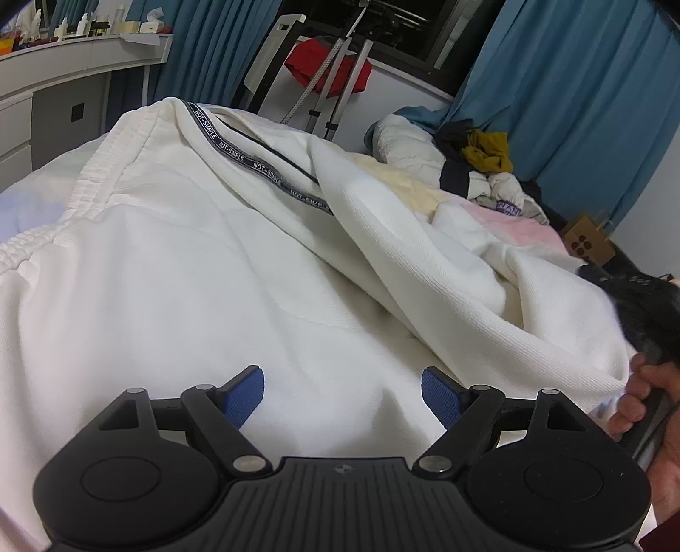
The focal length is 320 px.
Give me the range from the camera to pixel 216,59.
Roughly 120.3 cm.
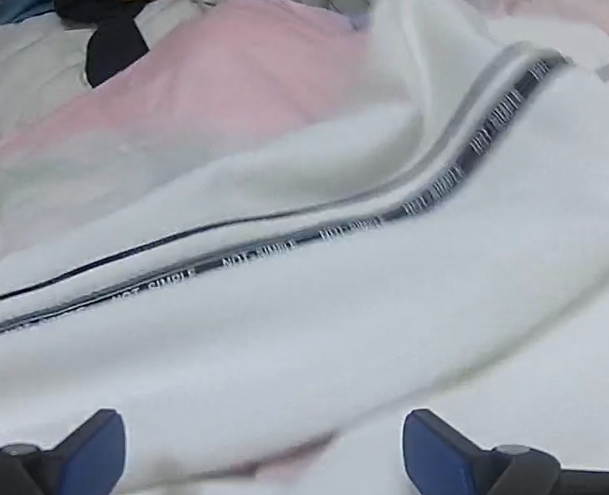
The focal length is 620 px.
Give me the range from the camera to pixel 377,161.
Roughly 32.7 cm.
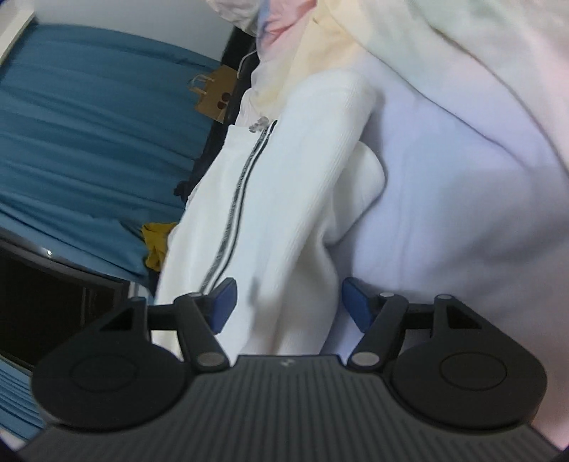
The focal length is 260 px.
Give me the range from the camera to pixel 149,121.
Roughly 130.0 cm.
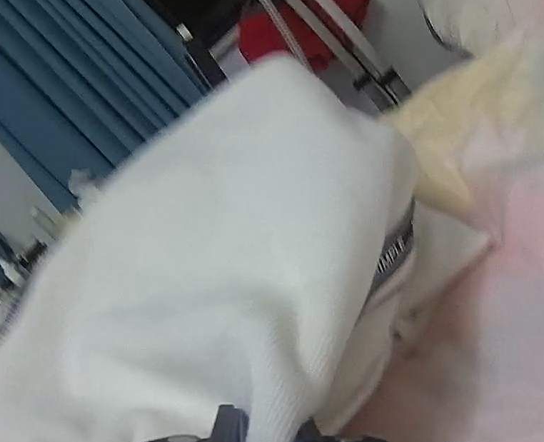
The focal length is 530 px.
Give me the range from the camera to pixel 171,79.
Roughly 176.1 cm.
